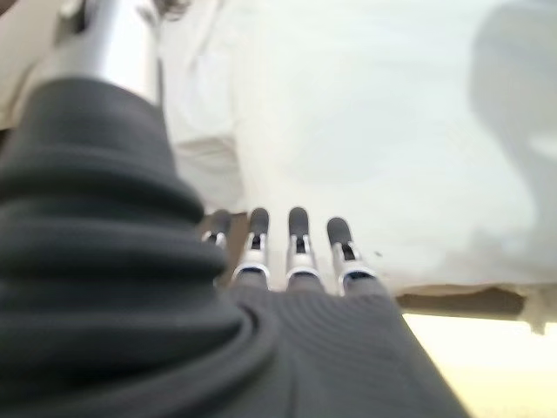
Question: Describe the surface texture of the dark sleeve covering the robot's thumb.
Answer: It has thick, rounded folds running around it.

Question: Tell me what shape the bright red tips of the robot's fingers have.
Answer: The fingertips are rounded, but they are black or dark grey rather than bright red.

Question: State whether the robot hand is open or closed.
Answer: It is open.

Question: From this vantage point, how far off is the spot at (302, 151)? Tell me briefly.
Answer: It's roughly 0.331 m from the lens.

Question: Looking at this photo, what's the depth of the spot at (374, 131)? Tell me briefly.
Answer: The camera is 0.298 m from the spot at (374, 131).

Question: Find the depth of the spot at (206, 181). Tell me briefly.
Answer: The depth is 0.513 m.

